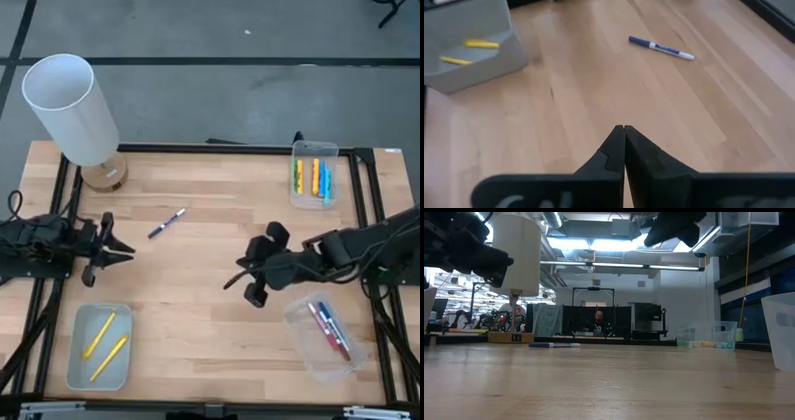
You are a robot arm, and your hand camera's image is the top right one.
The spot at pixel (x=632, y=51) is how far from the camera? 40.1 cm
Estimate depth: the spot at pixel (x=475, y=158). 31.1 cm
Given 80 cm, is the marker @ (x=661, y=47) nearer the camera than that? yep
